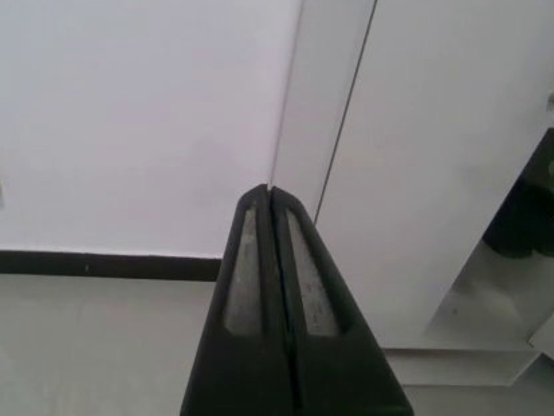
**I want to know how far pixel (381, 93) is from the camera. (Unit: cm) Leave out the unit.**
52.2

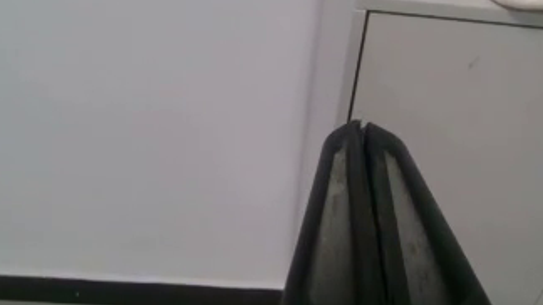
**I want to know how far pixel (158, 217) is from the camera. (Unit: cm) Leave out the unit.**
97.0

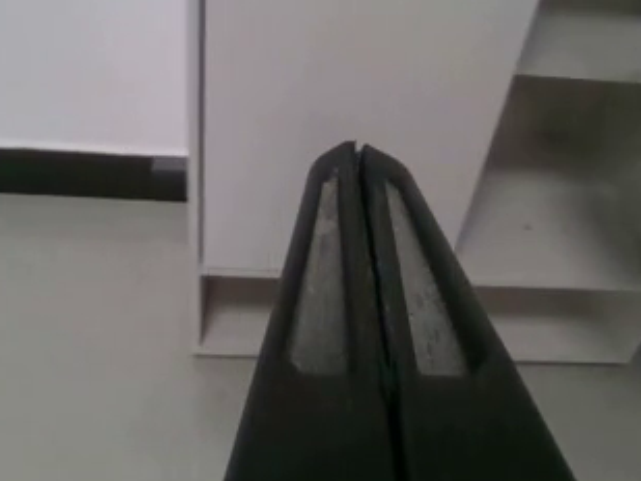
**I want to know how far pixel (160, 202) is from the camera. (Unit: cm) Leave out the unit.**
94.4

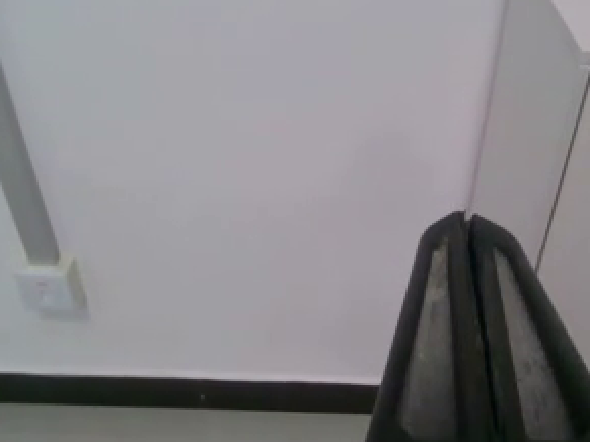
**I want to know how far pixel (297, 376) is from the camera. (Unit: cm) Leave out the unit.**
114.1

